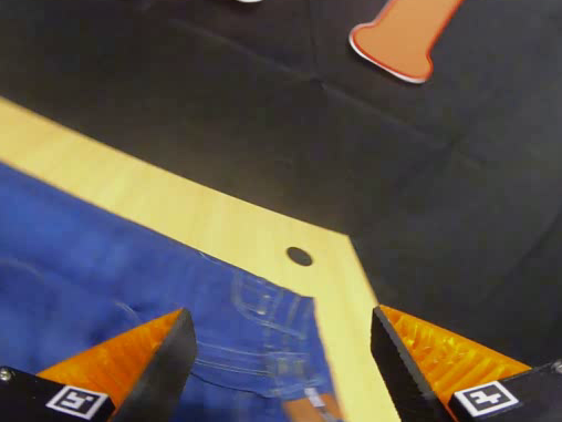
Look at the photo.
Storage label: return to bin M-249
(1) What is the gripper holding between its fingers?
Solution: Nothing
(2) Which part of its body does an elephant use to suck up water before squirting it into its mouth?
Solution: Its trunk
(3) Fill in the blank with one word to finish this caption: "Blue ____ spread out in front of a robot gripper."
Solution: Jeans
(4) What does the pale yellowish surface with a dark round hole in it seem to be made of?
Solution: Light wood
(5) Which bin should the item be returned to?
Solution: Bin M-249
(6) For this image, determine the depth of the point at 106,57. Measure in cm.
Solution: about 44.3 cm
(7) Depth order question: does the jeans at 9,251 come after the point at 288,348 going away from the camera? True or false?
Solution: false
